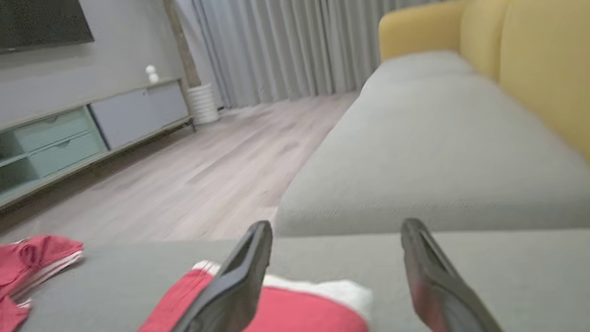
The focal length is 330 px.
please estimate depth for the surface at (108, 179)
Report lengths in inches. Number only. Answer: 90.7
Which one's nearer, the surface at (2, 309) or the surface at (585, 282)? Answer: surface at (585, 282)
hey which is further back, the surface at (235, 275) or the surface at (230, 27) Answer: surface at (230, 27)
Please verify whether the lens is less than 200 inches from the surface at (219, 154). Reply YES or NO. Answer: YES
